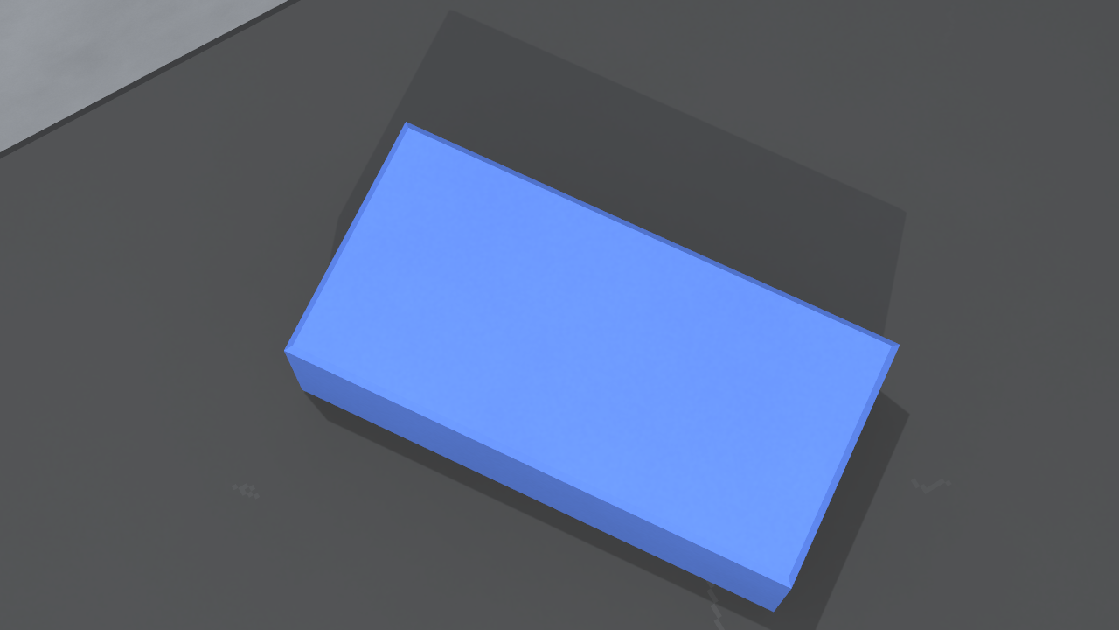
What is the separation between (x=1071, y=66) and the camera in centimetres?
33.7

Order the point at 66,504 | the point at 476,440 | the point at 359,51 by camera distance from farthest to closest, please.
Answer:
the point at 359,51
the point at 66,504
the point at 476,440

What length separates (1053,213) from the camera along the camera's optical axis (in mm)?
330

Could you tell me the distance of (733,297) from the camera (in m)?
0.30

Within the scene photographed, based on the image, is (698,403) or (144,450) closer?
(698,403)

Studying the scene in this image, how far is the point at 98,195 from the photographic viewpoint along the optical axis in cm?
33.0

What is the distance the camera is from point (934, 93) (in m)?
0.34

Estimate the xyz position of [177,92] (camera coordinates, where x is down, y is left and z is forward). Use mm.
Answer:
(-36, 63, 335)

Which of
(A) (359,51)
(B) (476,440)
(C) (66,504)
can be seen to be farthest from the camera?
(A) (359,51)

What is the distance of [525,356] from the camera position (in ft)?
0.97

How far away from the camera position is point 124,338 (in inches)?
12.73

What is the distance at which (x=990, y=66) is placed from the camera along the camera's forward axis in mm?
337

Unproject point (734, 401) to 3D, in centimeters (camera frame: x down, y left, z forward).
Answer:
(1.2, -2.5, 29.5)

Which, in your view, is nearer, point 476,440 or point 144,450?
point 476,440

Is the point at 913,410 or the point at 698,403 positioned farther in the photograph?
the point at 913,410

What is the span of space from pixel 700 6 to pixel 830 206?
40 millimetres

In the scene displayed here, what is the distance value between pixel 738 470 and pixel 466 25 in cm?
9.4

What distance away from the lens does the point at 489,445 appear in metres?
0.29

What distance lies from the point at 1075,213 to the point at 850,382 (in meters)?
0.06

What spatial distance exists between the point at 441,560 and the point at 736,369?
0.06 metres

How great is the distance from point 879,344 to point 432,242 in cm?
6.7

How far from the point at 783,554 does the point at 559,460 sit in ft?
0.11

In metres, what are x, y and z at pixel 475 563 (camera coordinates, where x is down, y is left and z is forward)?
(0.038, 0.013, 0.314)
